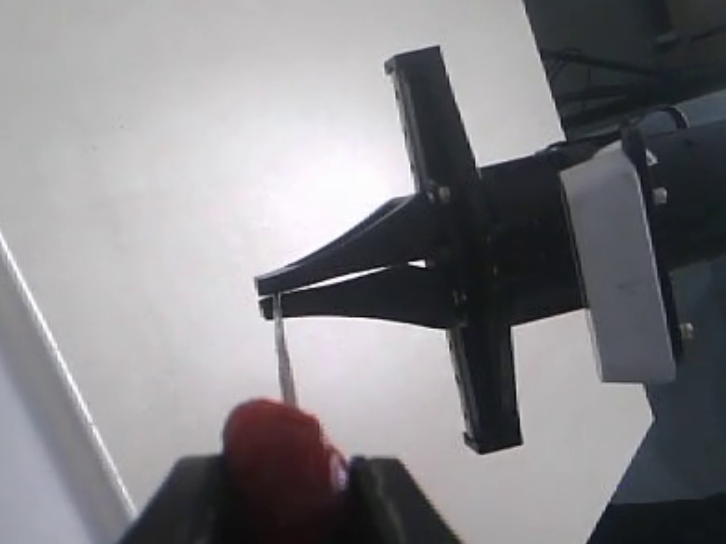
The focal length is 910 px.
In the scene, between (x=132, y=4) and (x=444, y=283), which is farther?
(x=132, y=4)

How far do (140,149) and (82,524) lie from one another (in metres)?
0.187

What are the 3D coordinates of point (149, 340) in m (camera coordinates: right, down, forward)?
(-0.104, 0.034, 0.438)

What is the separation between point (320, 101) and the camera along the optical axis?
605 mm

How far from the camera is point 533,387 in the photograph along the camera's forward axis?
0.787 metres

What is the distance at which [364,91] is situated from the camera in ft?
2.155

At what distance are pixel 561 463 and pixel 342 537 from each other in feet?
2.360

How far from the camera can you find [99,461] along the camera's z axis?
0.394 metres

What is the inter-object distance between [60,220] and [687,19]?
13.291ft

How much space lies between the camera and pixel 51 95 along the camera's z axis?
1.371ft

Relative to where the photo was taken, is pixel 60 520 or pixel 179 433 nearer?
pixel 60 520

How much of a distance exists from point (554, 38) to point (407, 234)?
313.2 centimetres

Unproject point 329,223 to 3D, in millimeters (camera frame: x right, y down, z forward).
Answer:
(-22, -31, 586)

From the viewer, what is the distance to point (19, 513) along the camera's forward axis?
14.12 inches

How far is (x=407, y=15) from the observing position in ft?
2.411

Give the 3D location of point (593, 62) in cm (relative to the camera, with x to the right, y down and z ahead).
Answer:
(76.1, -69.8, 314.0)

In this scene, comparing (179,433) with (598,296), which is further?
(179,433)

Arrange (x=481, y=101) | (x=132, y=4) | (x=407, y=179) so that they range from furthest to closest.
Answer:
(x=481, y=101)
(x=407, y=179)
(x=132, y=4)

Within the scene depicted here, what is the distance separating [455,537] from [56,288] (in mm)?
337

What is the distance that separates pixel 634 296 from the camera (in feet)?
0.944

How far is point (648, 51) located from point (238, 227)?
13.013ft

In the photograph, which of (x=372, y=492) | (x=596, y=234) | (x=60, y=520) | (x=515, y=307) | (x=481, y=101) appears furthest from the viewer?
(x=481, y=101)

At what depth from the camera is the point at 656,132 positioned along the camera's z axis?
0.342 m
